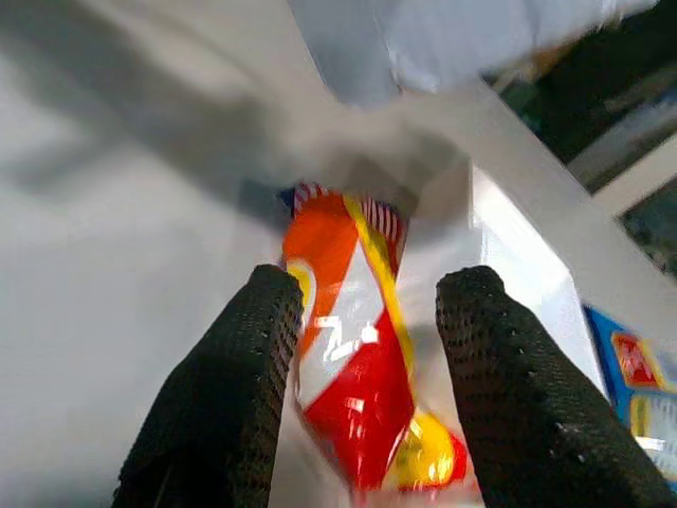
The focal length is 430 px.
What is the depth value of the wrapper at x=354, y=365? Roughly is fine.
approx. 130mm
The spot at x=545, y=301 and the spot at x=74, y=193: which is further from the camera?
the spot at x=545, y=301
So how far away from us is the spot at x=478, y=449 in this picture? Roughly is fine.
approx. 75mm
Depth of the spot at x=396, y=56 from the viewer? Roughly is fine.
approx. 95mm
